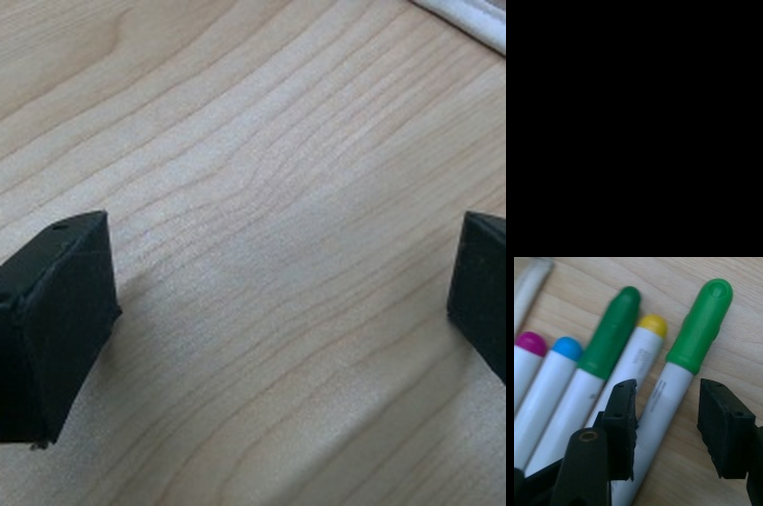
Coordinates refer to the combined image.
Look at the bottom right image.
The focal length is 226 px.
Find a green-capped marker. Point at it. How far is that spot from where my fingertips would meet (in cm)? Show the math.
Where the fingertips would meet: pixel (666, 394), depth: about 11.2 cm
Green-capped marker: pixel (701, 314), depth: about 10.7 cm
Ahead = object depth - fingertip depth = 10.7 - 11.2 = -0.5 cm
Right of the fingertips: about 1.6 cm
Down from the fingertips: about -3.8 cm
Distance = sqrt(ahead^2 + right^2 + down^2) = sqrt((-0.5)^2 + 1.6^2 + (-3.8)^2) = 4.2 cm
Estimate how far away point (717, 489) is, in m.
0.11
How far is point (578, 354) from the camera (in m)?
0.11
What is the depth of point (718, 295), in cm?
10.6
